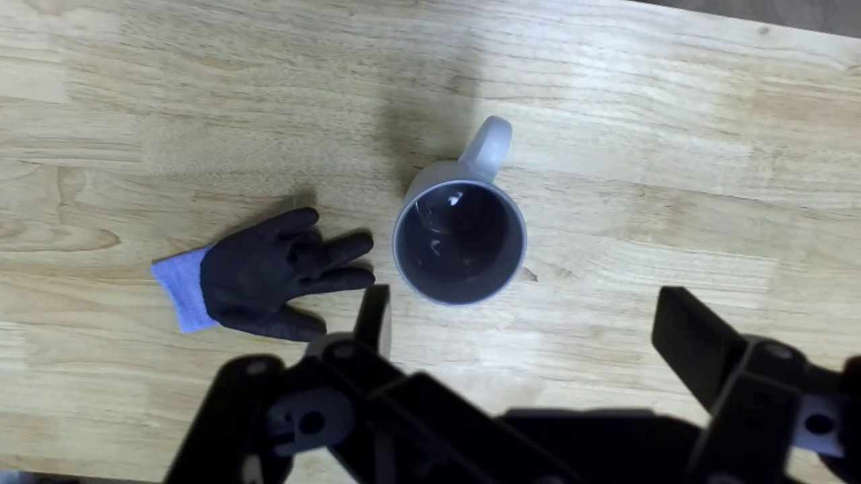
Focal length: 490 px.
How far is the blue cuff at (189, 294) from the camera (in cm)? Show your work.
Physical span ≈ 7.2 cm
Edges: (179, 254), (199, 329)
Span in pixels = √((199 − 179)² + (329 − 254)²) = 78 px
Depth = focal length × physical span / span in pixels = 490 × 7.2 / 78 = 45.2 cm
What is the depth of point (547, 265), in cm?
45.2
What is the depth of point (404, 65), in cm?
39.4
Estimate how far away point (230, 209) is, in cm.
42.7
